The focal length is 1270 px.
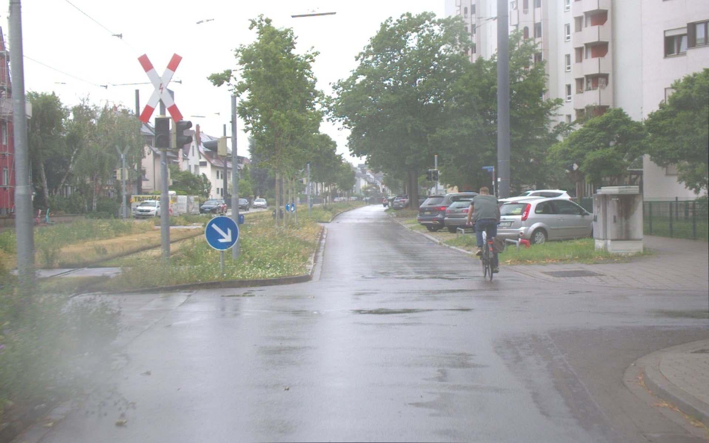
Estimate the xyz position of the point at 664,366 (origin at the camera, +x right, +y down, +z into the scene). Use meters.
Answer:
(2.73, 1.29, 11.04)

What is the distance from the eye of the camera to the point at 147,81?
74.6 feet

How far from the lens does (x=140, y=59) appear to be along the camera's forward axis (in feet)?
73.3

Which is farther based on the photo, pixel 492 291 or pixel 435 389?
pixel 492 291

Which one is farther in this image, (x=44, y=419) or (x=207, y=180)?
(x=207, y=180)

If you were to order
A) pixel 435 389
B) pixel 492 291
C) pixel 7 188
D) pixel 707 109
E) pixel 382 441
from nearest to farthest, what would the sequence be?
pixel 382 441
pixel 435 389
pixel 492 291
pixel 707 109
pixel 7 188

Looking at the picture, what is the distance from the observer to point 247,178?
1061 inches

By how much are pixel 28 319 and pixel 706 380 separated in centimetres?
540

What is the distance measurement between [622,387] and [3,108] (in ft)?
231

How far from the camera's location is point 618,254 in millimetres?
29783

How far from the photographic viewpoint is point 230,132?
74.2 ft

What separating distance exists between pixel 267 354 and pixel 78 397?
43.9ft

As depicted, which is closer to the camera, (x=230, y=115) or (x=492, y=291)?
(x=492, y=291)

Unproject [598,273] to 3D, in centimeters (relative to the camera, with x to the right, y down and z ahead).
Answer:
(477, 108, 2454)

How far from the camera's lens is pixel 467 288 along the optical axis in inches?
825

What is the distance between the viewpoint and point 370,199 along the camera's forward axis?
72.7 ft

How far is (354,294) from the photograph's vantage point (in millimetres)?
21945

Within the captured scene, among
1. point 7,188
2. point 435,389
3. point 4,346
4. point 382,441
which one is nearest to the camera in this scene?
point 382,441

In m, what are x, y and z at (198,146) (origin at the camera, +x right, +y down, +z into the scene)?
(-2.69, -1.23, 22.22)

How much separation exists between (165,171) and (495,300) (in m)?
6.81

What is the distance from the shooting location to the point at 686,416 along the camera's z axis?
918 centimetres

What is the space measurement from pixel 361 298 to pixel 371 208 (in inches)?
62.4

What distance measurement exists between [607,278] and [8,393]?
658 inches
